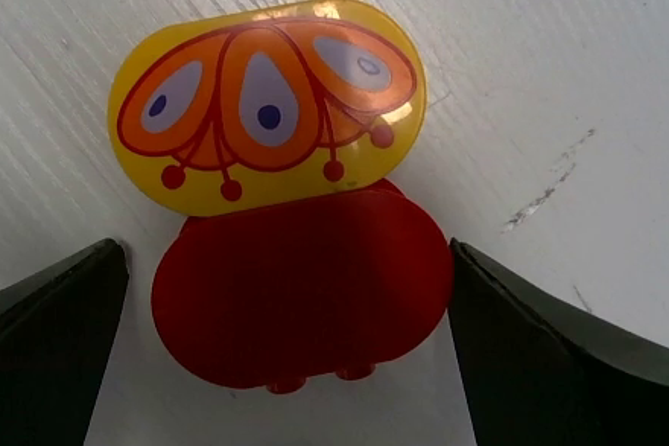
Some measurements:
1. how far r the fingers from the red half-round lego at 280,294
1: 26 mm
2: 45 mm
1: 26 mm
